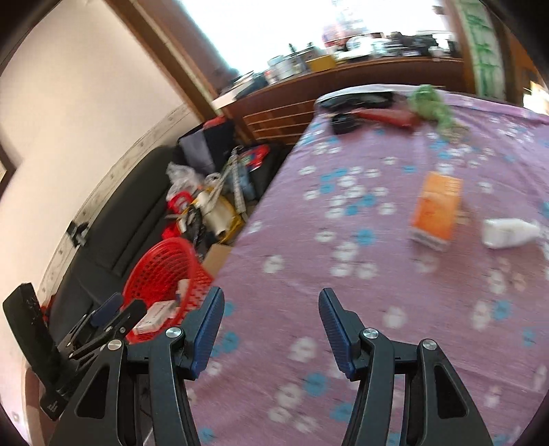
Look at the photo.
**Has the surface at 205,111 got more than 2800 mm of space between it and the camera? (Y/N)**
N

**What depth does the camera see the surface at 231,266 at? [millimetres]**
300

**How far is it from the surface at 205,111 over to the surface at 404,281? [millimetres]**
1473

**Depth to the surface at 218,70, please. [millimetres]**
926

**i need the depth for the surface at 194,191
[millimetres]**
1006

**Say whether the surface at 294,245 is located less than 200 mm from the camera that shot this. (Y/N)**
N

